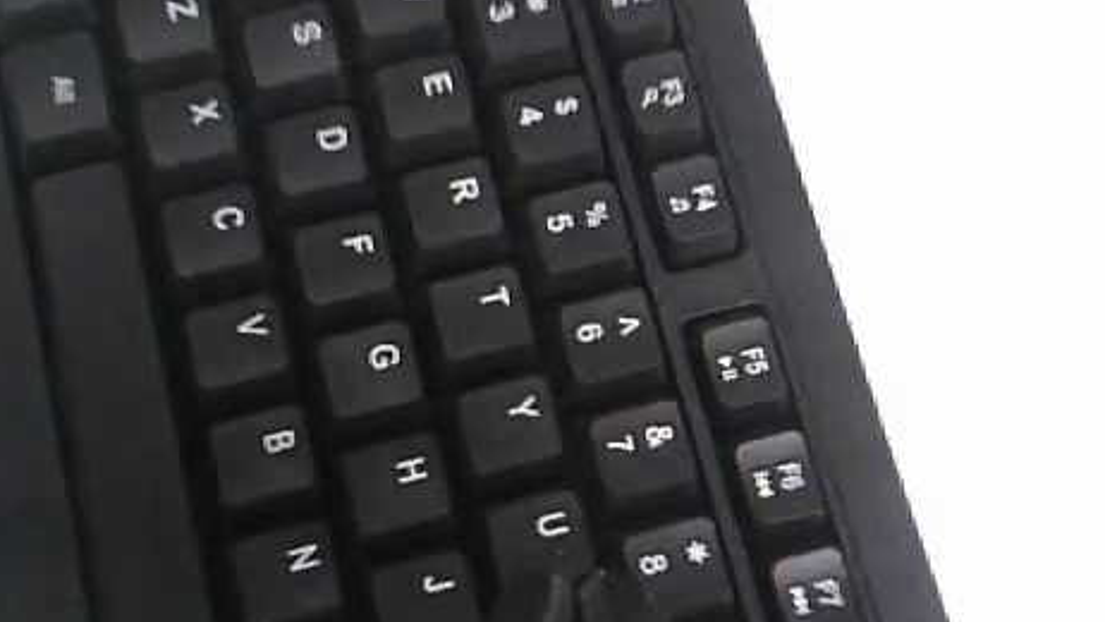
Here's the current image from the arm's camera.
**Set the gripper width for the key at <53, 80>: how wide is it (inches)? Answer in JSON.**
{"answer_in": 0.6}

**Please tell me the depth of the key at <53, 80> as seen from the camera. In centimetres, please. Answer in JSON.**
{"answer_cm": 19.5}

